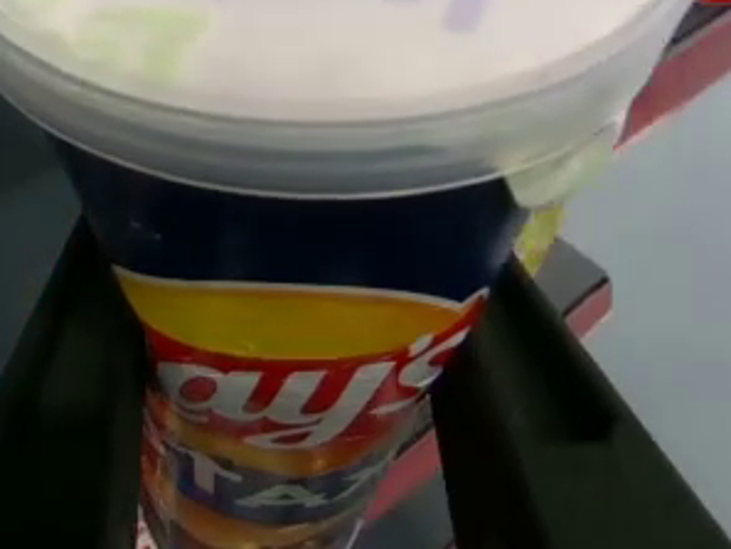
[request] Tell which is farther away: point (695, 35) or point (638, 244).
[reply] point (638, 244)
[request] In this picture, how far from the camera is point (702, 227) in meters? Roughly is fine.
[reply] 1.8 m
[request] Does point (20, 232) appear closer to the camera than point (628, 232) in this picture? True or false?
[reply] true
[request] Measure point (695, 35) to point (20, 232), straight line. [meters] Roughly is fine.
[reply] 0.4 m
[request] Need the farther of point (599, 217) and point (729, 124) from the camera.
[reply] point (729, 124)
